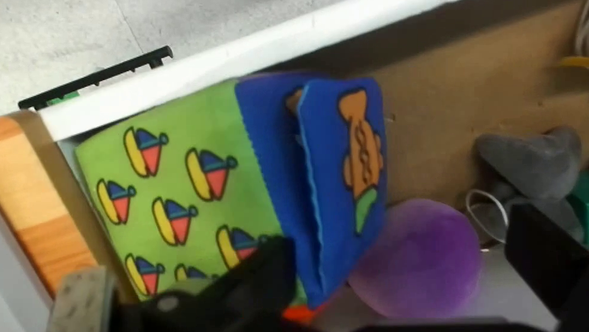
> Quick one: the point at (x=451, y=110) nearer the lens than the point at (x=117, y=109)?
no
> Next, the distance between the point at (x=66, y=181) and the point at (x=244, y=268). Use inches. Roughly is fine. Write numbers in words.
four inches
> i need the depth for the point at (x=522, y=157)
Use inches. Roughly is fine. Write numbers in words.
eight inches
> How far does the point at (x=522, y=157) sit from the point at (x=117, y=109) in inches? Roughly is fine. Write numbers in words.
seven inches
